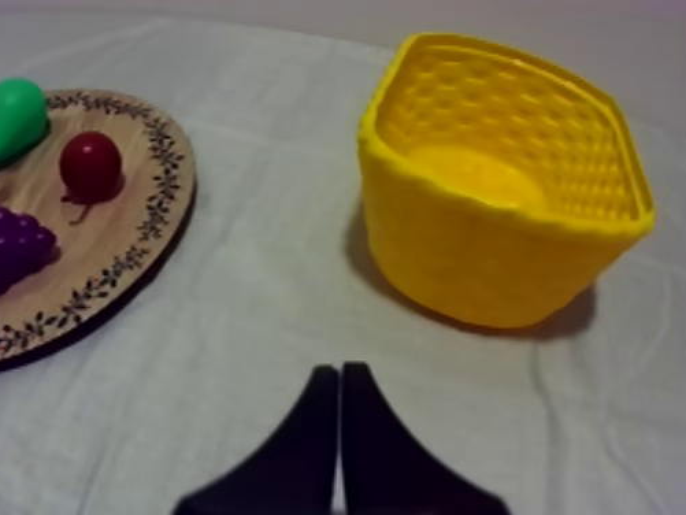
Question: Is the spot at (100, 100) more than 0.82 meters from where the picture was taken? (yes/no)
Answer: no

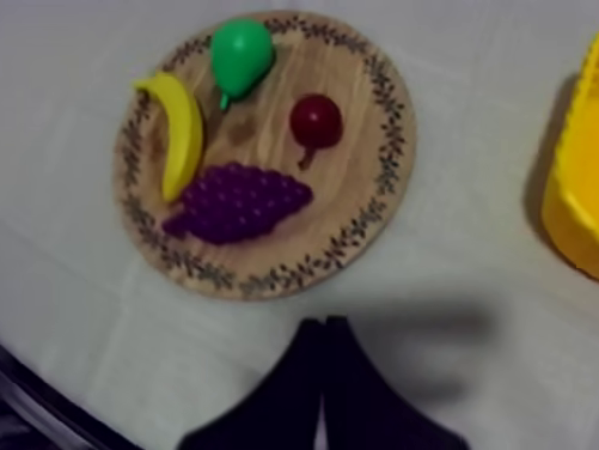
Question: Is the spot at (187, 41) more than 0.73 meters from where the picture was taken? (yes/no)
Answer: no

